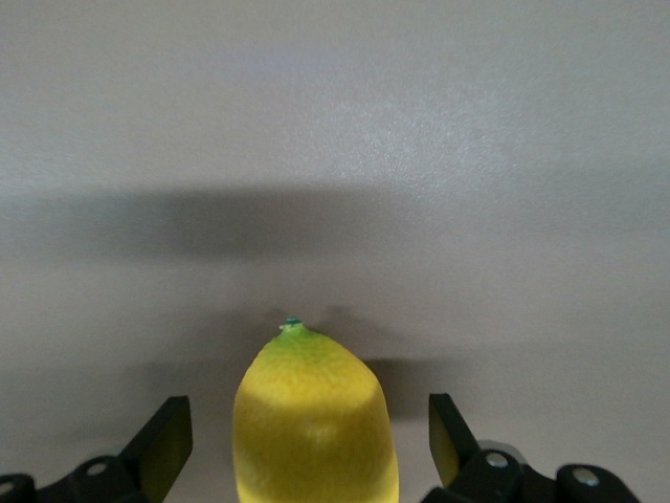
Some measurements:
Which is farther from the spot the photo was taken from, the lemon seen at (314, 419) or the point at (275, 56)? Answer: The point at (275, 56).
depth of the point at (391, 50) Answer: 6.3 inches.
Tell me the distance from the viewpoint to the point at (479, 461). Answer: 4.1 inches.
Quick one: depth of the point at (252, 473)? Answer: 5.3 inches.
If I'm looking through this camera, how far away is the point at (645, 293)? Answer: 7.0 inches.
